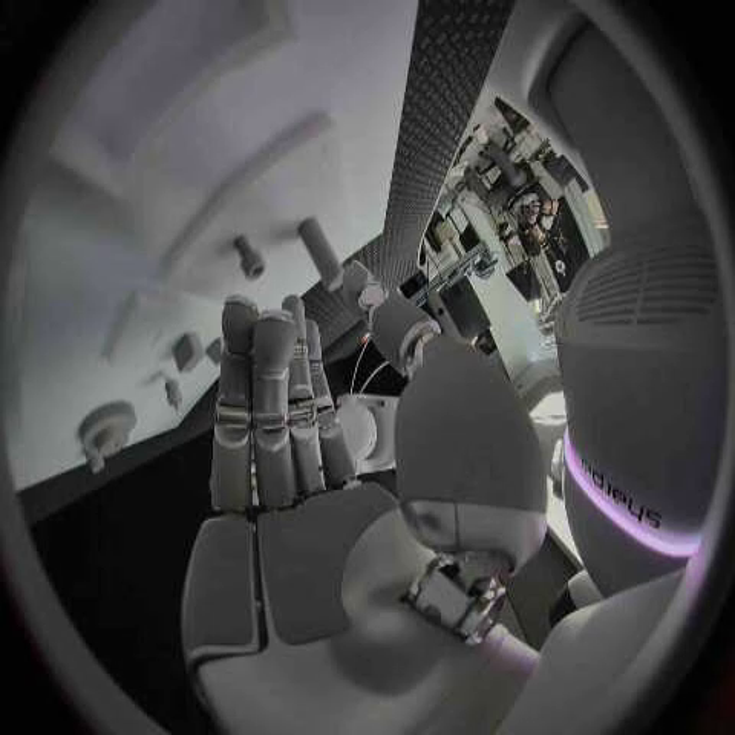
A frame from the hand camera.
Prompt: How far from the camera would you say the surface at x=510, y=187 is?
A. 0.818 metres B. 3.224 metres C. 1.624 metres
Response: C

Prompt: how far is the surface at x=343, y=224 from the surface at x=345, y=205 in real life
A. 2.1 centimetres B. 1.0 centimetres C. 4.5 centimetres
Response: A

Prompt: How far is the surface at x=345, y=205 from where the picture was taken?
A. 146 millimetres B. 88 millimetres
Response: A

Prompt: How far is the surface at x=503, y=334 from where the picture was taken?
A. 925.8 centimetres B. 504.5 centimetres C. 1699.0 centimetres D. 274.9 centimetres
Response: D

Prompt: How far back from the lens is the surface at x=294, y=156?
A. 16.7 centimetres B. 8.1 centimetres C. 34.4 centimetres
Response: B

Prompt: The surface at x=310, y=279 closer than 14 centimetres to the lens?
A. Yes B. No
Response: B

